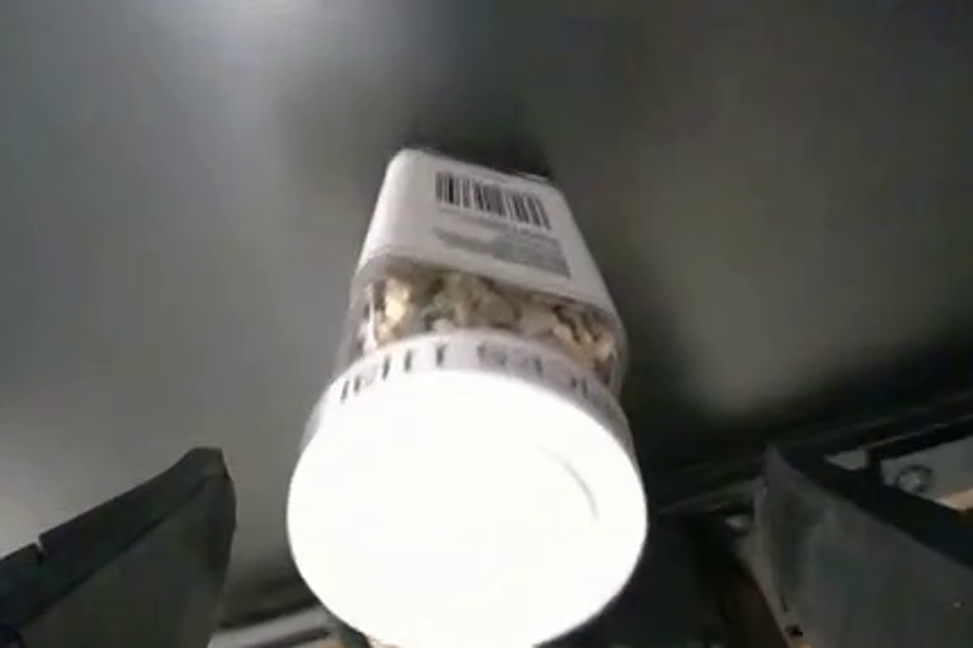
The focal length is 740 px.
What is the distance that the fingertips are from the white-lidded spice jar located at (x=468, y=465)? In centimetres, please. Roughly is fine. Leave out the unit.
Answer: 3
